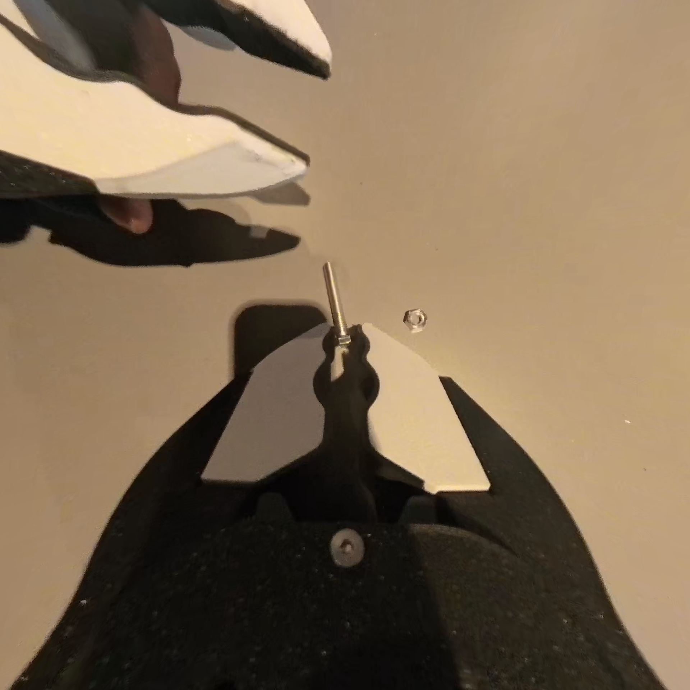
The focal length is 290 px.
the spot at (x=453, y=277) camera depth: 15 cm
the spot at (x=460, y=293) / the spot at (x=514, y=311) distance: 3 cm
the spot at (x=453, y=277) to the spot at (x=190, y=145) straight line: 13 cm
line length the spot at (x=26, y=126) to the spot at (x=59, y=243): 12 cm
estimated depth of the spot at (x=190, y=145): 7 cm
